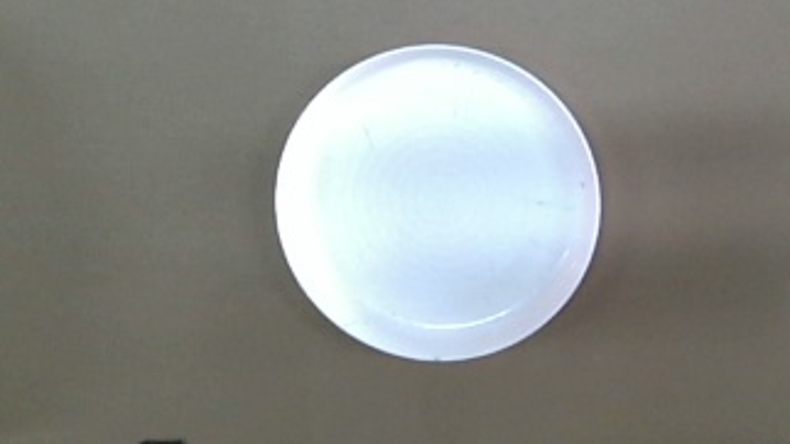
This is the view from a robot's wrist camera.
Query: 100 mm of clearance, enough for the plate at (437, 180)? Yes or no?
Result: no
